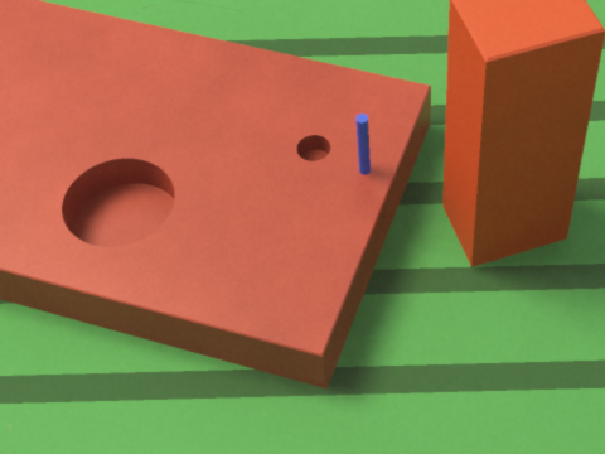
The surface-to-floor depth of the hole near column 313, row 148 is 0.8 cm.
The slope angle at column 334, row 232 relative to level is 0 deg.
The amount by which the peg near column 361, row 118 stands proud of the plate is 2.8 cm.
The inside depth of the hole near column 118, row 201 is 1.4 cm.
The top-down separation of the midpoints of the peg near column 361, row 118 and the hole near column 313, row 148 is 2.2 cm.
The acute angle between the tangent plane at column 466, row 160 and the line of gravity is 0 deg.
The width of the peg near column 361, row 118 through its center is 0.4 cm.
